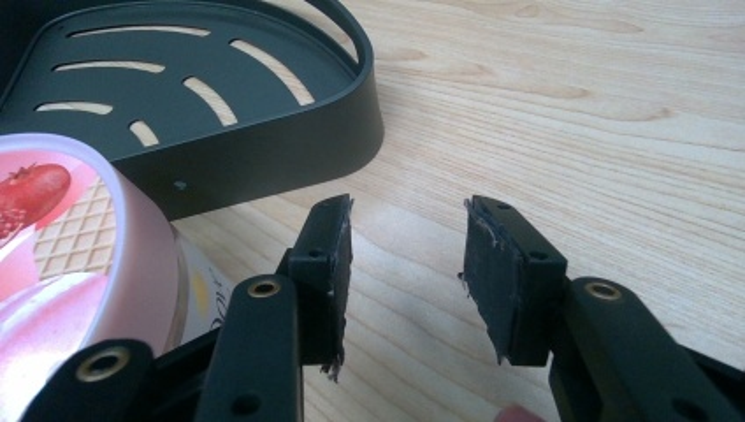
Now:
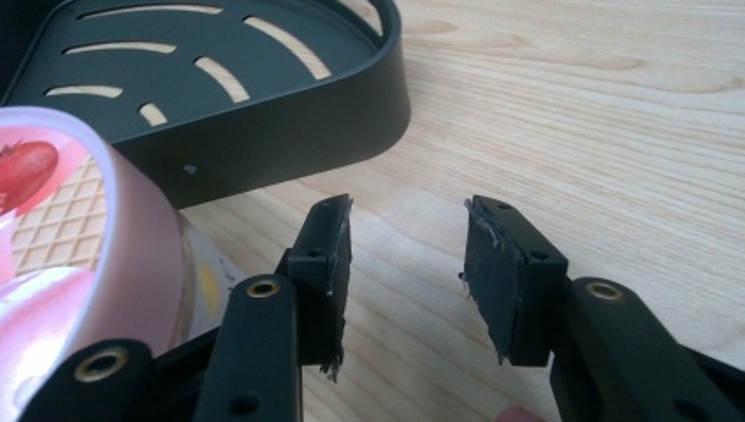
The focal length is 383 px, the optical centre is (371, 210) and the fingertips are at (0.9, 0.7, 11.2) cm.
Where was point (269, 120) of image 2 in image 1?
[257, 141]
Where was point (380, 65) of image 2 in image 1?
[358, 92]
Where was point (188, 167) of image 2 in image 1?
[179, 184]
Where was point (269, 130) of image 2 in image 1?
[255, 151]
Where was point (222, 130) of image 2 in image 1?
[212, 150]
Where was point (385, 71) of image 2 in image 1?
[362, 96]
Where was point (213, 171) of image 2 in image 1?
[201, 187]
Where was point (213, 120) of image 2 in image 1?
[206, 141]
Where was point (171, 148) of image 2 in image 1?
[163, 166]
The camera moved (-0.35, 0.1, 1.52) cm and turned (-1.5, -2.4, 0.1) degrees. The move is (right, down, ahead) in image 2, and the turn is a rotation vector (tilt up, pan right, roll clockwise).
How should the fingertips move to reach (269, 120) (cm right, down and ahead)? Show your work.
Match in image 1: (257, 141)
Lens distortion: small
With the camera's turn undone = (257, 141) rotated by (1.5, 2.4, -0.1) degrees = (274, 132)
Shift in y = 132 − 120 = 12 px
Pixels from centre = 132 − 210 = -78 px
Depth = (focal length × move down − pixels from centre × move ahead) / shift = (383 × 0.1 − (-78) × 1.52) / 12 = (38.3 − (-118.56)) / 12 = 156.86 / 12 = 13.1 cm
Right of the camera = (x − centre x) × depth / focal length = (269 − 371) × 13.1 / 383 = -3.5 cm
Down from the camera = (y − centre y) × depth / focal length = (120 − 210) × 13.1 / 383 = -3.1 cm
Offset = (right, down, depth) − fingertips = (-3.5, -3.1, 13.1) − (0.9, 0.7, 11.2) = (-4.4, -3.8, 1.9) cm
Between the fingers? no
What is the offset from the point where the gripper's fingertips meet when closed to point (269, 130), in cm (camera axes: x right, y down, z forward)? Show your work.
Match in image 1: (255, 151)
Lens distortion: small, but the parallax is too slight for a reliable depth
Depth by eye ≈ 13.2 cm
Right of the camera = (x − centre x) × depth / focal length = (269 − 371) × 13.2 / 383 = -3.5 cm
Down from the camera = (y − centre y) × depth / focal length = (130 − 210) × 13.2 / 383 = -2.8 cm
Offset = (right, down, depth) − fingertips = (-3.5, -2.8, 13.2) − (0.9, 0.7, 11.2) = (-4.4, -3.5, 2.0) cm
Between the fingers? no
